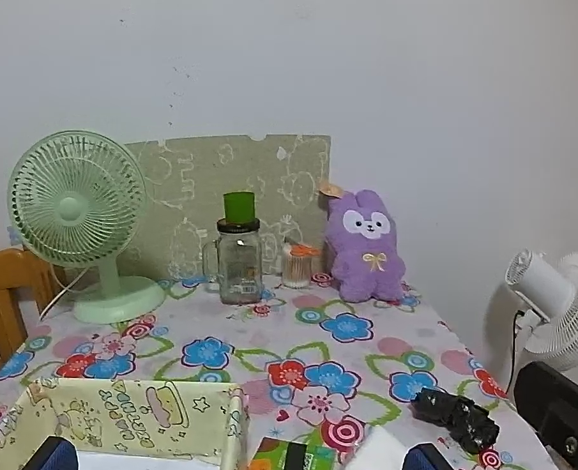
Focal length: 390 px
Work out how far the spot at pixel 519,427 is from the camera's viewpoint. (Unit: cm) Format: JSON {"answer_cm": 37.1}
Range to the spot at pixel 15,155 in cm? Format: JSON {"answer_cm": 66.8}
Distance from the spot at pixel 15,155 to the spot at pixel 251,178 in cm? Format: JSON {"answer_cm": 50.1}
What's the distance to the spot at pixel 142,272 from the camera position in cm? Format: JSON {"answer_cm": 78.1}
